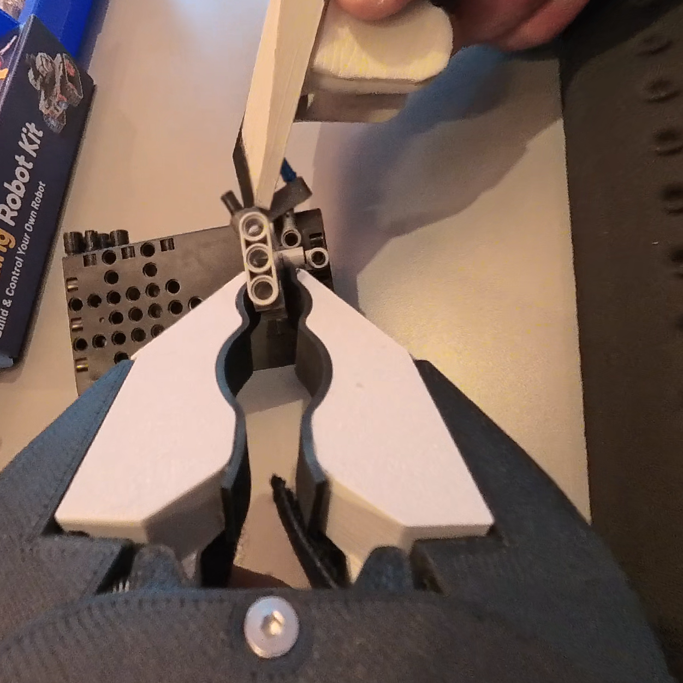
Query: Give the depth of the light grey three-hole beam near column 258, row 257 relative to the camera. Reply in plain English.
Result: I'd say 12.4 cm.
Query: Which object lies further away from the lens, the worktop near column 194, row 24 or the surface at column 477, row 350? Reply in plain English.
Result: The worktop near column 194, row 24.
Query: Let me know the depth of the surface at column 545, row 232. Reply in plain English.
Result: Depth: 17.9 cm.
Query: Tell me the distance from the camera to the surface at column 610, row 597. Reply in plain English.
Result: 6.3 cm, roughly.
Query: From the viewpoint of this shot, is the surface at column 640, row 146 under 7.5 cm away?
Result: no
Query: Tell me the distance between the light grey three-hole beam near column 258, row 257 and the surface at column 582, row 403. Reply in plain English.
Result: Close to 11.6 cm.
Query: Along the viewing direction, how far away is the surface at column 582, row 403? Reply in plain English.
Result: About 15.9 cm from the camera.
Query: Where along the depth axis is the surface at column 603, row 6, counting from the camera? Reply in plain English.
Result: 18.2 cm, roughly.
